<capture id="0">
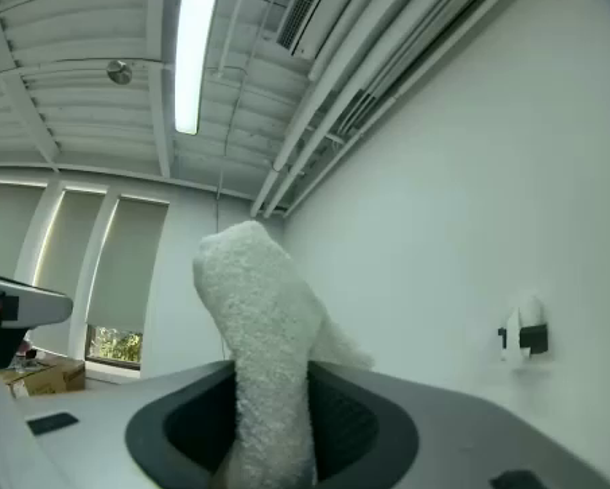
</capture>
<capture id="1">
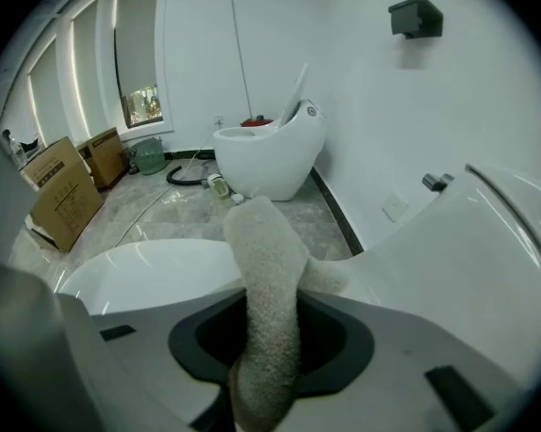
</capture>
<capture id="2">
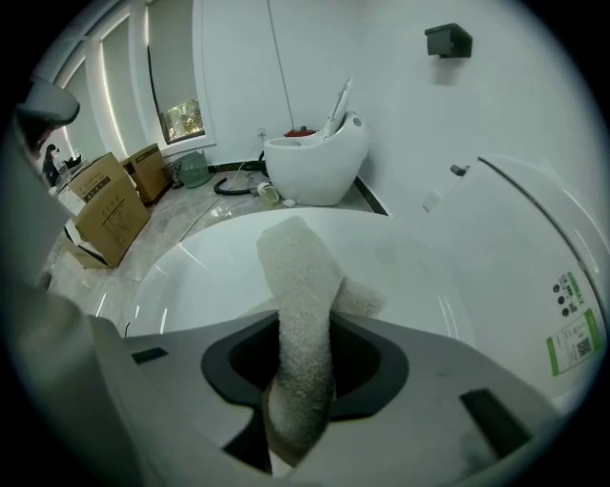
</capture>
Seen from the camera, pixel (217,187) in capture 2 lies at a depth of 122.6 cm.
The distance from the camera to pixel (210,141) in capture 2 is 127.5 cm.
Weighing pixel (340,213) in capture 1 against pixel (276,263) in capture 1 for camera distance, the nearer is pixel (276,263) in capture 1.
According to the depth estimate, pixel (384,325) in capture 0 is 116.0 cm from the camera.
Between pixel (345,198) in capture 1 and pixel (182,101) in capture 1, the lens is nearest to pixel (345,198) in capture 1.
